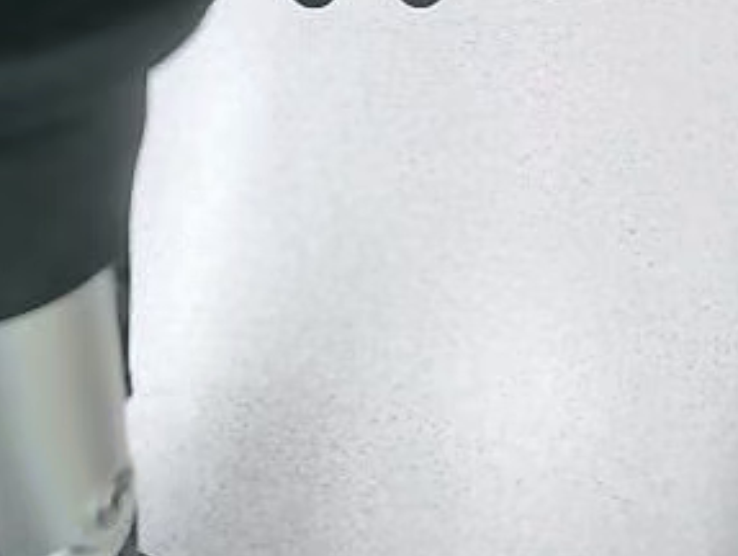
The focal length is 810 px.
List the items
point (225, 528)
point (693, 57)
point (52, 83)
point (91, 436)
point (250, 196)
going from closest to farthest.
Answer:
point (52, 83), point (91, 436), point (225, 528), point (250, 196), point (693, 57)

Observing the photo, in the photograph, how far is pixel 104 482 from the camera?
0.10 metres

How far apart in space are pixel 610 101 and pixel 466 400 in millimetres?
290

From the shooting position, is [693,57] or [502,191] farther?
[693,57]

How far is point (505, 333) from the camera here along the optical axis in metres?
0.64

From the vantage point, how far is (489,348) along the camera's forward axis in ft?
2.08

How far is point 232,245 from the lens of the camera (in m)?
0.60

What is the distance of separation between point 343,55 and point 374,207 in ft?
0.43

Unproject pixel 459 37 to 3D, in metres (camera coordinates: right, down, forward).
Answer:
(0.077, -0.206, 0.683)

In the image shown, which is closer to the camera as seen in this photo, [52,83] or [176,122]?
[52,83]

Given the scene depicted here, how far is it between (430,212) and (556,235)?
0.11m

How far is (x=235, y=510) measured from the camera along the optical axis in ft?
1.86

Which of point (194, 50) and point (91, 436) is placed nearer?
point (91, 436)

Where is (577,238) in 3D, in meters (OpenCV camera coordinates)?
(0.167, -0.033, 0.670)

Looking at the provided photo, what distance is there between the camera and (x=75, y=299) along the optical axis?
0.255 ft

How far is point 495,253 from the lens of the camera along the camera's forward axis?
651 mm

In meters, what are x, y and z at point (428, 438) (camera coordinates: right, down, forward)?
(0.041, 0.115, 0.609)

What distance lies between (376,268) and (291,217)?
76 millimetres

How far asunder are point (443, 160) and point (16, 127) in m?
0.61

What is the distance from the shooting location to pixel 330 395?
599 millimetres

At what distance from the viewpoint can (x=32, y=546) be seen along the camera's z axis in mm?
95

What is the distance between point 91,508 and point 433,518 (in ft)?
1.73

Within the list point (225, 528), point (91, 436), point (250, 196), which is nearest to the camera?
point (91, 436)
